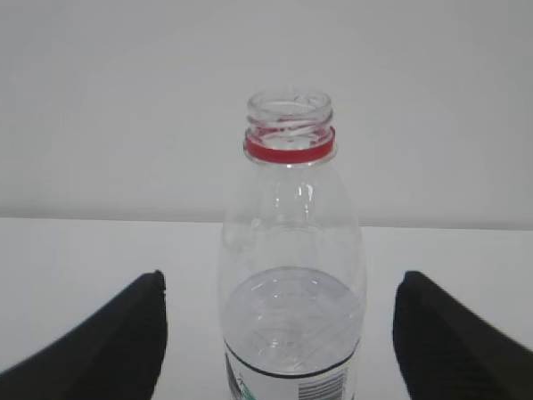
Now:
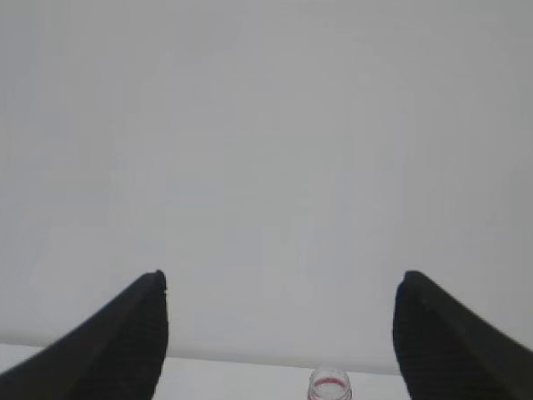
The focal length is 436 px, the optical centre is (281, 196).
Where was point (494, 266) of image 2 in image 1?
[516, 67]
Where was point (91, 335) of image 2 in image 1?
on the gripper
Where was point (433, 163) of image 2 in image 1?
out of view
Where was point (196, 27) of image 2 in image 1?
out of view
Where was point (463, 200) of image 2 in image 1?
out of view
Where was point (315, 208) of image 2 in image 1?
out of view
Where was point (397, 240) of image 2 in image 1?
[384, 31]
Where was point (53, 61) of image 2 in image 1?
out of view
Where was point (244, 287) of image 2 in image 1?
[168, 117]
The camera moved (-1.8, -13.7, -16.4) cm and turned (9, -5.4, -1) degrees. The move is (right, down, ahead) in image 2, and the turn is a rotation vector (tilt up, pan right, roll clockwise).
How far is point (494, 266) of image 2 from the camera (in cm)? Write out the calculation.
Match in image 1: (516, 67)
Lens distortion: small
With the camera's turn undone = (516, 67) rotated by (-9, 5.4, 1) degrees = (565, 138)
Parallax in y = 138 − 266 = -128 px
Pixels from centre = 138 − 196 = -58 px
Depth = (focal length × move down − pixels from centre × move ahead) ÷ parallax = (436 × (-13.7) − (-58) × (-16.4)) ÷ (-128) = (-5973.2 − 951.2) ÷ (-128) = -6924.4 ÷ (-128) = 54.1 cm
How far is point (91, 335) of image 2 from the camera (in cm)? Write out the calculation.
Match in image 1: it moves with the camera, so can't triangulate
Depth by eye ≈ 8.3 cm
